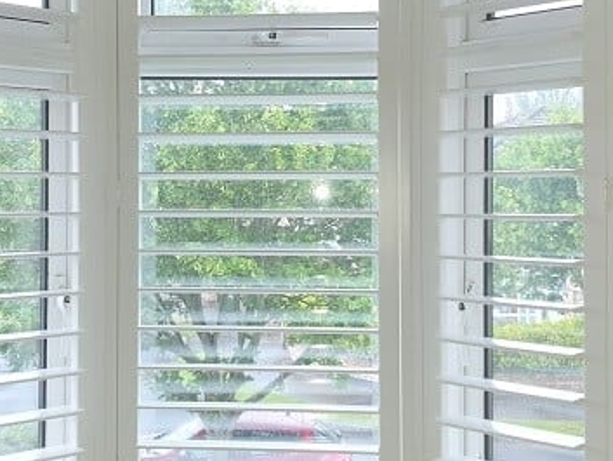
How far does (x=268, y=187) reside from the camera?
2.12 metres

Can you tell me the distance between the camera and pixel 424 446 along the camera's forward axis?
210 centimetres

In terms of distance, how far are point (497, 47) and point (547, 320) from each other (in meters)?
0.53

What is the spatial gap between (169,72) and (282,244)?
432 millimetres

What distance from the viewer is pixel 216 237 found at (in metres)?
2.11

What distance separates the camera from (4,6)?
6.44 feet

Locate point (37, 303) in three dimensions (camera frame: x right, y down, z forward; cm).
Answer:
(-56, 15, 205)

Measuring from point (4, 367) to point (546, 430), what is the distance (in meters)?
1.06

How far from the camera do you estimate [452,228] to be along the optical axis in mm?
2064

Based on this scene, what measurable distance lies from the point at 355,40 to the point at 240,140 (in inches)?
12.5

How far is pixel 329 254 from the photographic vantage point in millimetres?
2089

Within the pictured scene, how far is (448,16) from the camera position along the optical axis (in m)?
2.02

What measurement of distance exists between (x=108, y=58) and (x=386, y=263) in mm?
723

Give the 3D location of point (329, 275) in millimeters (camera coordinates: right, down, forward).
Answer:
(45, 93, 2108)

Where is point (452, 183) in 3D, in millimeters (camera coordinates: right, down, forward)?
(291, -95, 2065)

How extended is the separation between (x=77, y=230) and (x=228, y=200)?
0.32 meters

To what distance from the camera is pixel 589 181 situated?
1.87 metres

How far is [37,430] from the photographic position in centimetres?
207
